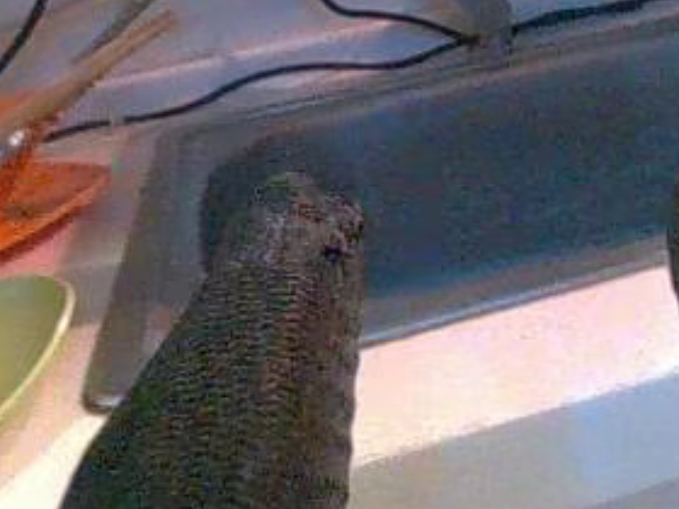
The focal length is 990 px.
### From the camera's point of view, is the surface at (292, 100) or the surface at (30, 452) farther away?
the surface at (292, 100)

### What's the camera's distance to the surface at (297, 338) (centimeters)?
7.7 cm

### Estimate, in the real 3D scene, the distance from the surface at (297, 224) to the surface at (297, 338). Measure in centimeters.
1.7 cm

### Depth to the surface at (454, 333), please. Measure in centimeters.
32.1 cm

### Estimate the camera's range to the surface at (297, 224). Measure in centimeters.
9.1 cm

